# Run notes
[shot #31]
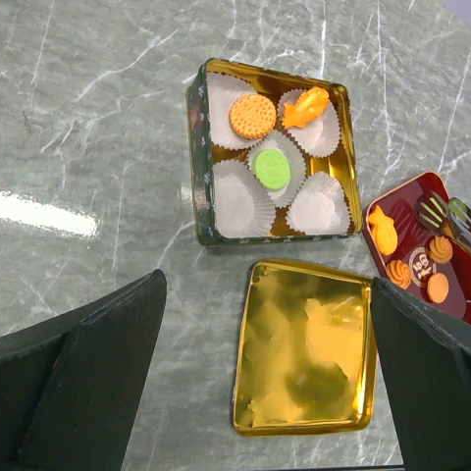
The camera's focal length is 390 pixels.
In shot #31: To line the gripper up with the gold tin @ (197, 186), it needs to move 3.0 in left.
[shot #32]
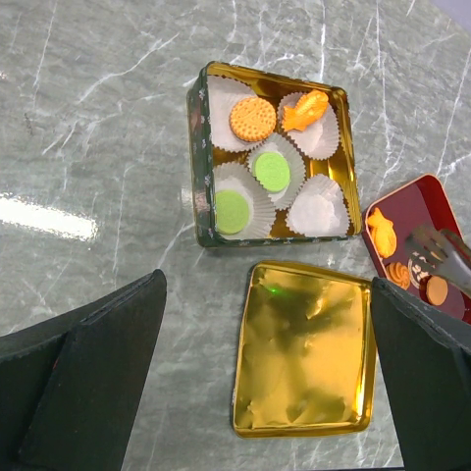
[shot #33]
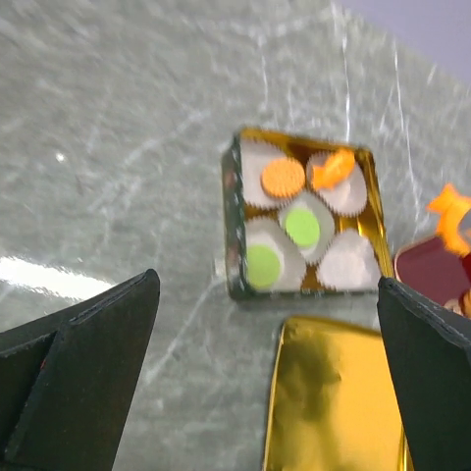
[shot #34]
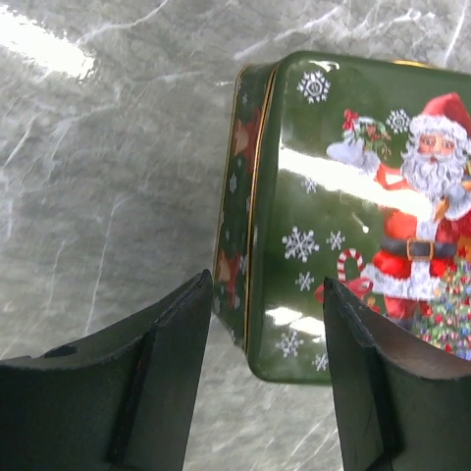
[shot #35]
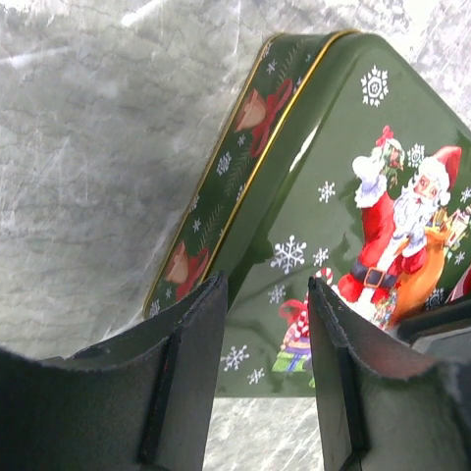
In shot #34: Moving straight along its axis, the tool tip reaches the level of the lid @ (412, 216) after 2.0 in.
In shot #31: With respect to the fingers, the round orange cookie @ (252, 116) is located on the left.
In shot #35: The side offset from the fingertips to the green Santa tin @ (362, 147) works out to 1.5 in right.
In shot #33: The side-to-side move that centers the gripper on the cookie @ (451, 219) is 6.0 in right.
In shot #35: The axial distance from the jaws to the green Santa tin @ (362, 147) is 2.0 in.
